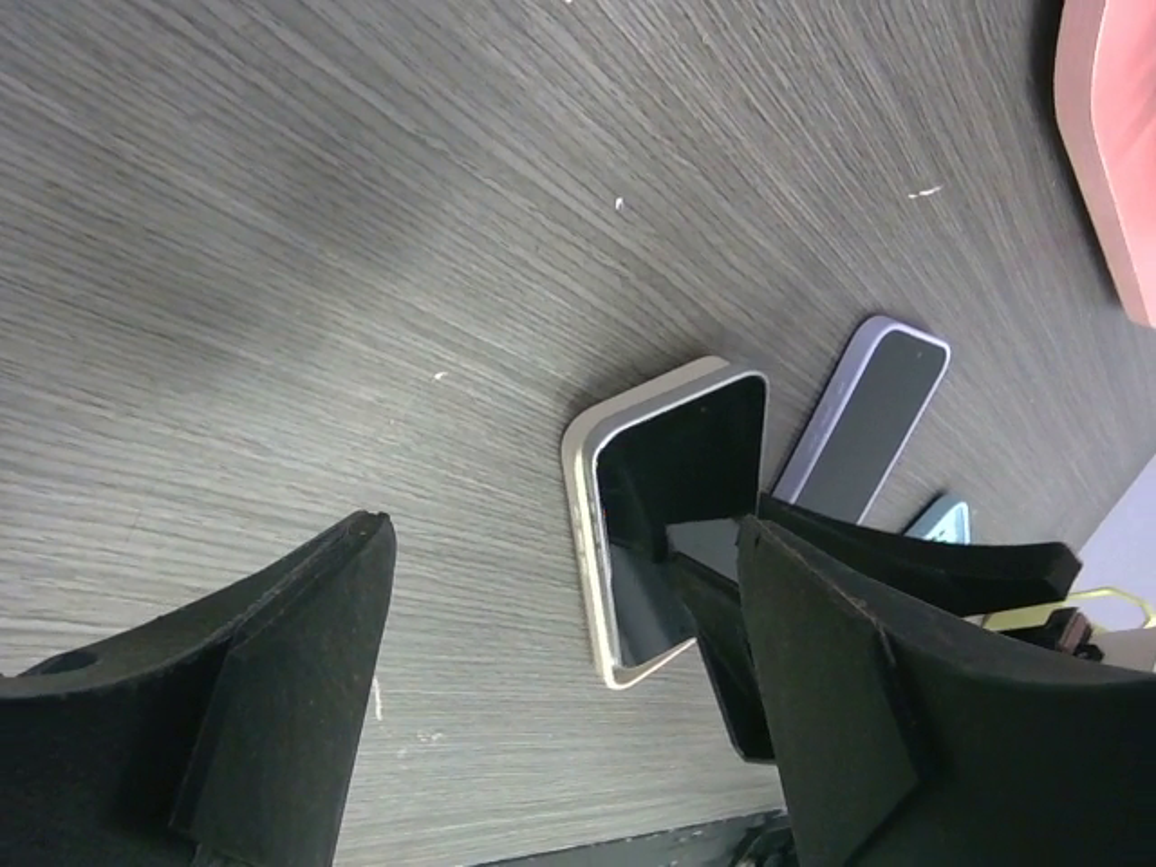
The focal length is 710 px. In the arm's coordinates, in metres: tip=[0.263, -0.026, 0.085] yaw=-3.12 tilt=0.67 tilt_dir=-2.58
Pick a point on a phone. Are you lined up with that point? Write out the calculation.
Phone: pixel (663, 459)
Spot straight below the gripper: (420, 390)
Error right in the image: about 0.075 m
Error up in the image: about -0.041 m
Image right, in the arm's axes = (cos(yaw), sin(yaw)) = (cos(-3.12), sin(-3.12)) = (-1.000, -0.022)
Image up, in the arm's axes = (-sin(yaw), cos(yaw)) = (0.022, -1.000)
Move = error right * image right + error up * image up = 0.075 * (-1.000, -0.022) + (-0.041) * (0.022, -1.000) = (-0.076, 0.039) m
Goal = tip + move = (0.263, -0.026) + (-0.076, 0.039) = (0.187, 0.013) m
Length of the move = sqrt((-0.076)^2 + 0.039^2) = 0.085 m
Lined up (within 0.02 m)? 0.085 >= 0.02, so no
